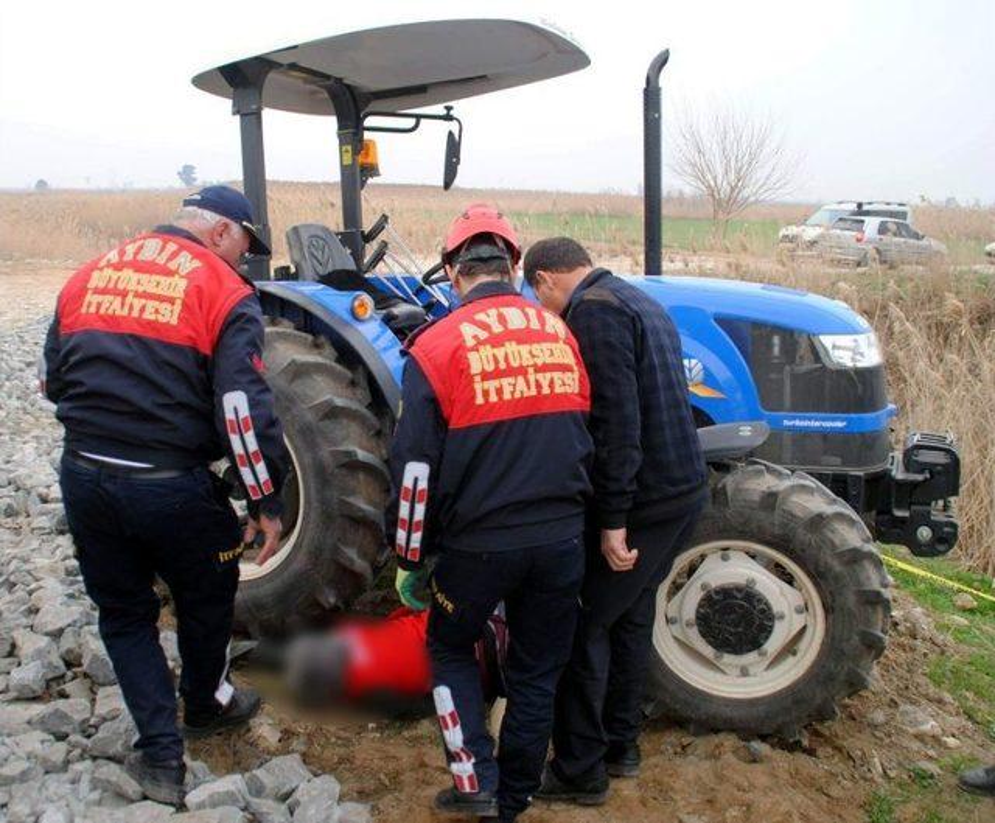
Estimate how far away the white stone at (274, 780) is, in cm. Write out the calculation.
Edge pixels: (250, 795), (304, 763)
True size ≈ 18.8 cm
Size in the image = √((304 − 250)² + (795 − 763)²) = 63 px
Focal length ≈ 960 px
Depth = focal length × true size ÷ size in the image = 960 × 18.8 ÷ 63 = 286.5 cm
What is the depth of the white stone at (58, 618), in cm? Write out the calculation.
Edge pixels: (33, 619), (81, 619)
True size ≈ 18.3 cm
Size in the image = 81 − 33 = 48 px
Depth = focal length × true size ÷ size in the image = 960 × 18.3 ÷ 48 = 366.0 cm
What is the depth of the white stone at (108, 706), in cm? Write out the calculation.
Edge pixels: (109, 685), (109, 720)
True size ≈ 11.3 cm
Size in the image = 720 − 685 = 35 px
Depth = focal length × true size ÷ size in the image = 960 × 11.3 ÷ 35 = 309.9 cm
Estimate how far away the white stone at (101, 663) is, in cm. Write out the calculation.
Edge pixels: (87, 633), (104, 686)
True size ≈ 19.2 cm
Size in the image = √((104 − 87)² + (686 − 633)²) = 56 px
Depth = focal length × true size ÷ size in the image = 960 × 19.2 ÷ 56 = 329.1 cm
